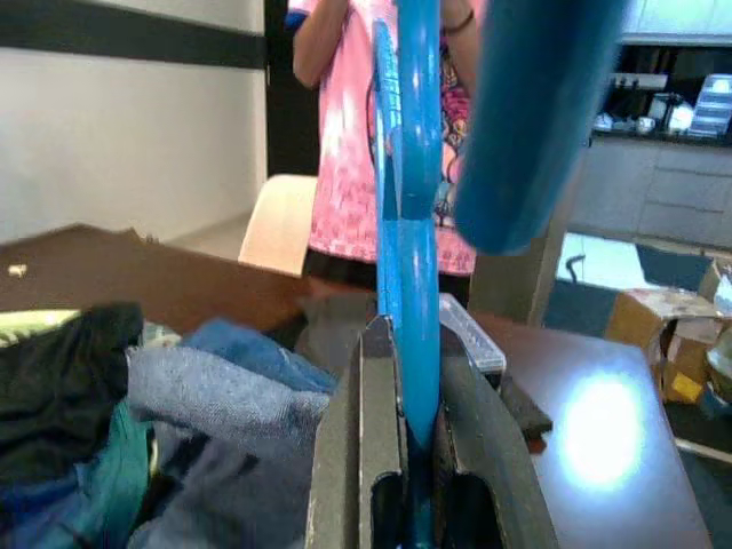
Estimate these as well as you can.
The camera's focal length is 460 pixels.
Out of pixel <468, 237> and pixel <670, 374>, the one further from the camera is pixel <670, 374>.
In this image, the depth of pixel <325, 84> is roughly 87.6 cm.
The camera sees pixel <609, 30> at a depth of 5.1 cm.
The distance from the camera to pixel <92, 380> is 38.3 cm.
Pixel <615, 480> appears at a camera distance of 39.9 cm.
